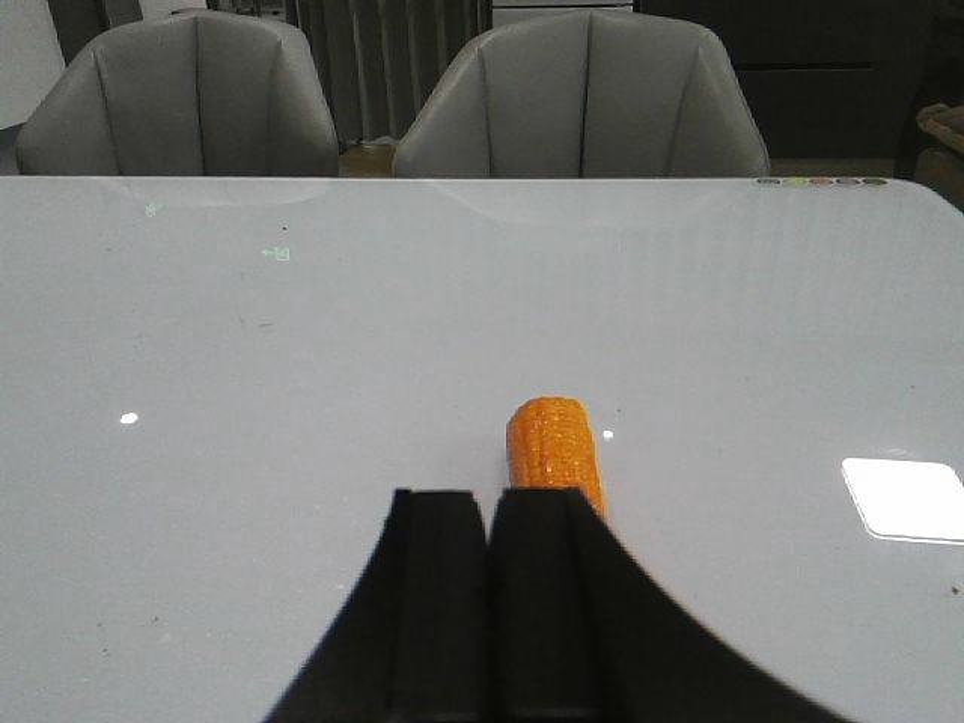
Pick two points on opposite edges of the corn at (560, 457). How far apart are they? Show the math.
Actual size ≈ 4.3 cm
Edges: (507, 464), (596, 453)
Apparent size = √((596 − 507)² + (464 − 453)²) = 90 px
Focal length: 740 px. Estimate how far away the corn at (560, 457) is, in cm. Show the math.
Distance = focal length × actual size / apparent size = 740 × 4.3 / 90 = 35.4 cm
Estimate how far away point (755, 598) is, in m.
0.325
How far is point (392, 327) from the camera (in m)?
0.554
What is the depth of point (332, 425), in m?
0.445
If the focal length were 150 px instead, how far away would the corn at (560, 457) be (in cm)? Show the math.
Distance = focal length × actual size / apparent size = 150 × 4.3 / 90 = 7.2 cm
